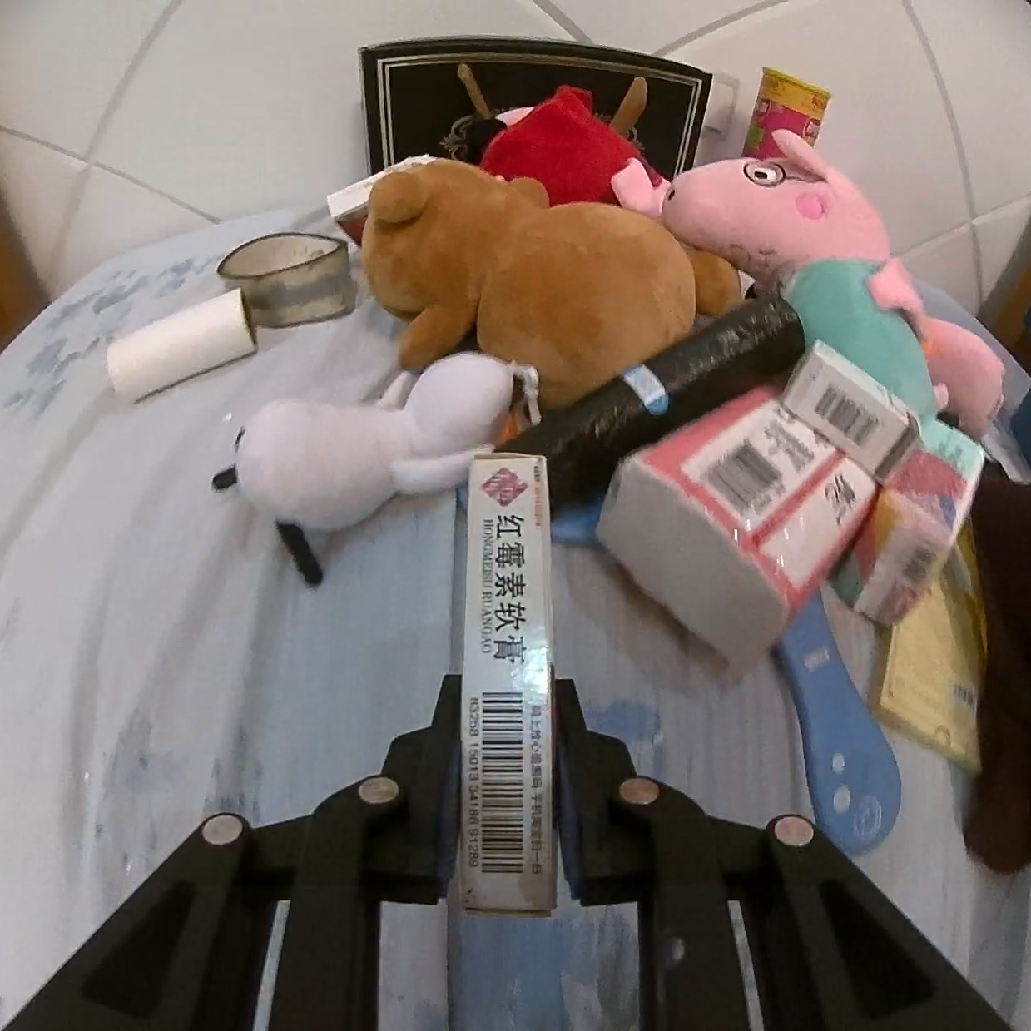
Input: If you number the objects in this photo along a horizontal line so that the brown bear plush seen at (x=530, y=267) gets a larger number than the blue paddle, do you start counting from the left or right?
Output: Right.
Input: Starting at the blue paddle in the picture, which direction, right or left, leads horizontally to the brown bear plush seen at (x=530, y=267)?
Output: Left.
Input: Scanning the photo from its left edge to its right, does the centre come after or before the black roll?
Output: Before.
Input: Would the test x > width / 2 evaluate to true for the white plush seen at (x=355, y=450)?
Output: No.
